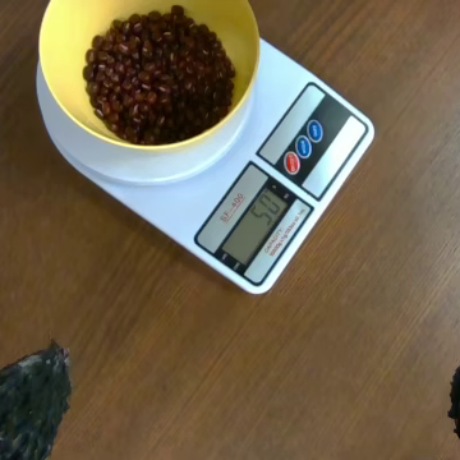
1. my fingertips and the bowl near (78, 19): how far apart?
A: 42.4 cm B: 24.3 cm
B: 24.3 cm
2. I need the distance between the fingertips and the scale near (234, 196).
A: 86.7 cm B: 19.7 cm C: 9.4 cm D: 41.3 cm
B: 19.7 cm
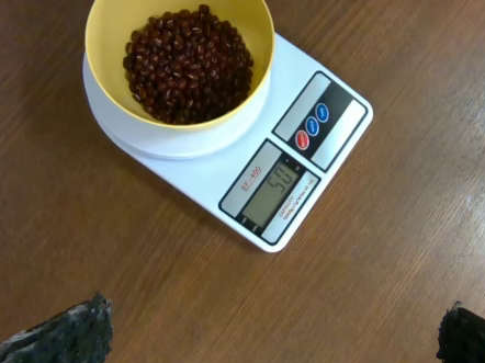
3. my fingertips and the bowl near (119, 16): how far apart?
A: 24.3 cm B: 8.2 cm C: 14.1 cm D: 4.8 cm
A: 24.3 cm
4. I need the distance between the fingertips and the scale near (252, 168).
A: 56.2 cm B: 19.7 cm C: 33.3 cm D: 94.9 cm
B: 19.7 cm
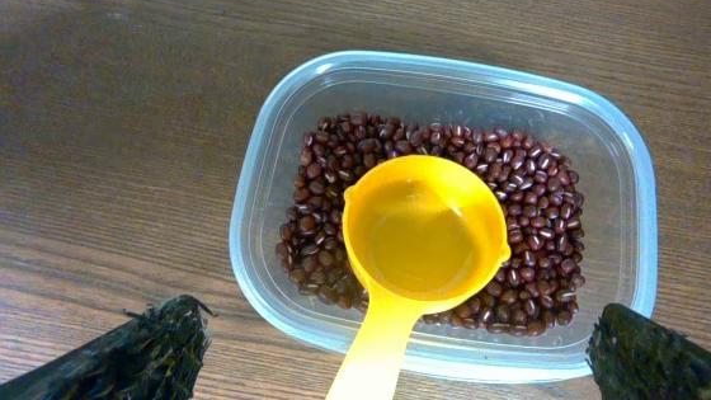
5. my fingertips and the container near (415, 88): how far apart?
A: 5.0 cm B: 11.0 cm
B: 11.0 cm
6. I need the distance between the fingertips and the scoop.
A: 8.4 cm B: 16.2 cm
A: 8.4 cm
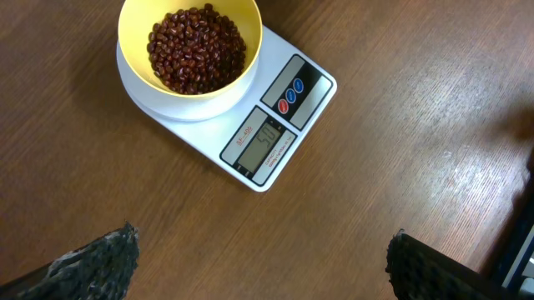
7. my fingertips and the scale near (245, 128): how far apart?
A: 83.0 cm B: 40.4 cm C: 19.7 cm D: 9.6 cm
C: 19.7 cm
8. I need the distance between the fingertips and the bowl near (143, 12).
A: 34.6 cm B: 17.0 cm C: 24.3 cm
C: 24.3 cm
